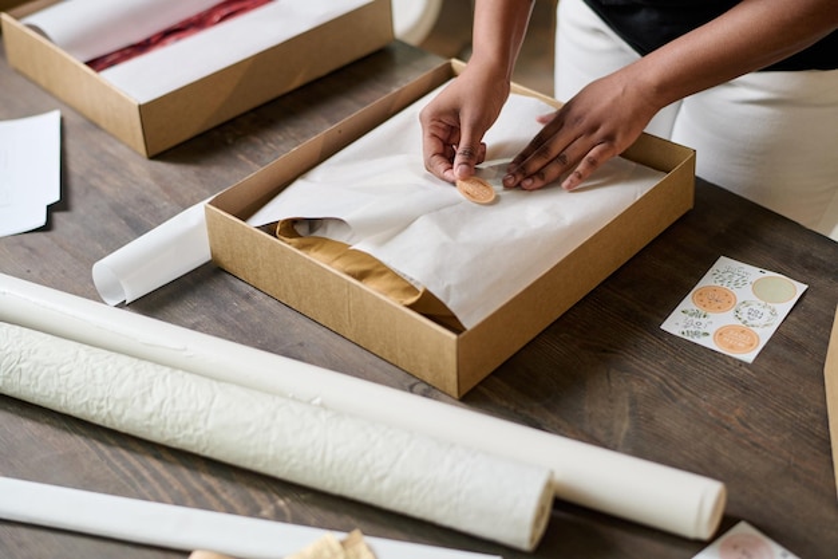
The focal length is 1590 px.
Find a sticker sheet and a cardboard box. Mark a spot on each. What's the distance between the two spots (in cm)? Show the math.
Sticker sheet: at (735, 308), depth ≈ 141.1 cm
Cardboard box: at (411, 326), depth ≈ 131.5 cm
Offset across the image ≈ 28.8 cm
Depth offset = 141.1 - 131.5 = 9.6 cm
Straight-line distance = √(offset across the image² + depth offset²) = √(28.8² + 9.6²) = 30.4 cm
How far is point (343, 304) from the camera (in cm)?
136.8
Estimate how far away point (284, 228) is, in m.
1.447
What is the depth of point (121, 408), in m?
1.289
